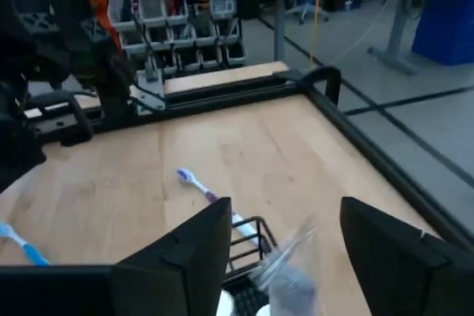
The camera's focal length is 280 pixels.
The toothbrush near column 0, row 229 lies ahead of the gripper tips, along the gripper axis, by 7 inches.
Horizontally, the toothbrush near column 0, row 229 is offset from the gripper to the left.
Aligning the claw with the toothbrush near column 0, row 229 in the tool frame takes 13 inches to the left and 6 inches down.
